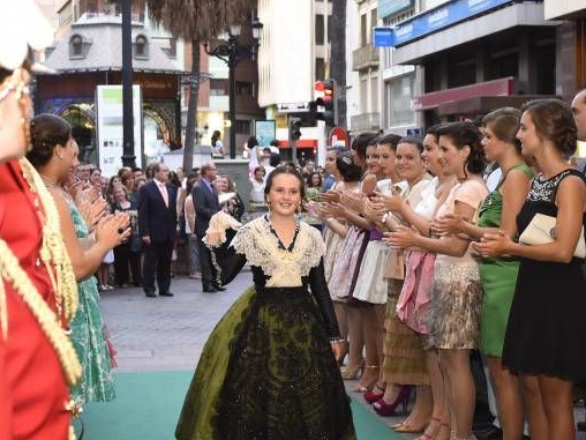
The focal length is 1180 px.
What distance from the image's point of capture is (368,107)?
58.8 meters

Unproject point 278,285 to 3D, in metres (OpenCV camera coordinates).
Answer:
(-0.08, 0.36, 6.50)

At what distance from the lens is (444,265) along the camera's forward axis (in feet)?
23.0

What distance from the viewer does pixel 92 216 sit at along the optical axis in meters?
5.35

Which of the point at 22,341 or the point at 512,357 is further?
the point at 512,357

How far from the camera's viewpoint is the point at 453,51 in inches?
1619

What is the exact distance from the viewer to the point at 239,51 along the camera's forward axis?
35.9 m

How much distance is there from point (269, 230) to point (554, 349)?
177 centimetres

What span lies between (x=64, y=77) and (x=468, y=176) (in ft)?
136

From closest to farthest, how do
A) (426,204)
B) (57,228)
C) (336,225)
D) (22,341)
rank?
(22,341) → (57,228) → (426,204) → (336,225)

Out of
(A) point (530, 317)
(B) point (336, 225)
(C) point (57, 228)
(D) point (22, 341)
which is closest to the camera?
(D) point (22, 341)

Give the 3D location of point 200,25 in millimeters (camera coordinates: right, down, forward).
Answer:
(-3003, -6263, 38265)

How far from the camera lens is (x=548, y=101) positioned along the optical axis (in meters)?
5.99

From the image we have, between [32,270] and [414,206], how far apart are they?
18.7ft

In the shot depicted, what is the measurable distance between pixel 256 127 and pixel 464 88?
15.6m

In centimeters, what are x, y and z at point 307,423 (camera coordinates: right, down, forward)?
(8, 109, 628)

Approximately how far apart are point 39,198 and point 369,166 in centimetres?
713

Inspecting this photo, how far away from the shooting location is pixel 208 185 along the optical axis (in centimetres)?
1964

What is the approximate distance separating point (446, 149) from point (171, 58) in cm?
4687

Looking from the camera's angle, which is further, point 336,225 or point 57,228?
point 336,225

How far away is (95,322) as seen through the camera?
654cm

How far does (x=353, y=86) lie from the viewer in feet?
201

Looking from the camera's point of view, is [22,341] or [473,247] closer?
[22,341]
